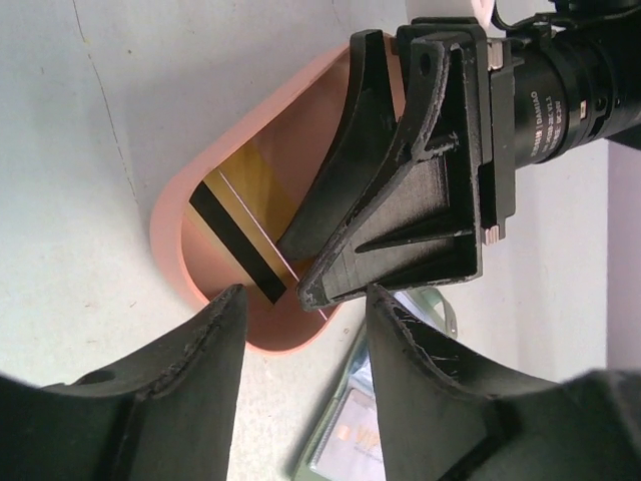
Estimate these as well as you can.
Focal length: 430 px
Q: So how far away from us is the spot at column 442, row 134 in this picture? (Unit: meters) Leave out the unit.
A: 0.164
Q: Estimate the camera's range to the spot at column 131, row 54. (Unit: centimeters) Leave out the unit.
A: 19.4
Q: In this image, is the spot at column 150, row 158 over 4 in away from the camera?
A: Yes
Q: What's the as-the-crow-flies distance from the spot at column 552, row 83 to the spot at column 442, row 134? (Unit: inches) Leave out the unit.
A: 2.4
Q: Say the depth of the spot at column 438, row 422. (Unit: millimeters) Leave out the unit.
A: 65
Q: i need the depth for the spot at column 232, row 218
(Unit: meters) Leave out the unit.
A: 0.227
